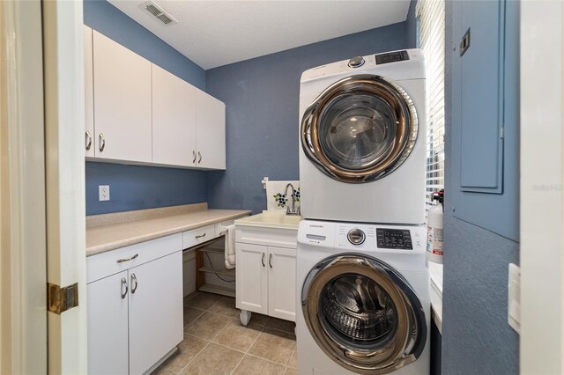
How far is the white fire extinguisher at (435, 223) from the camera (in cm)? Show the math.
Endpoints: (435, 193), (434, 263)
Real size ≈ 27.4 cm
Size in the image = sqrt((435 - 434)^2 + (263 - 193)^2) = 70 px
Focal length ≈ 220 px
Depth = focal length * real size / size in the image = 220 * 27.4 / 70 = 86.1 cm
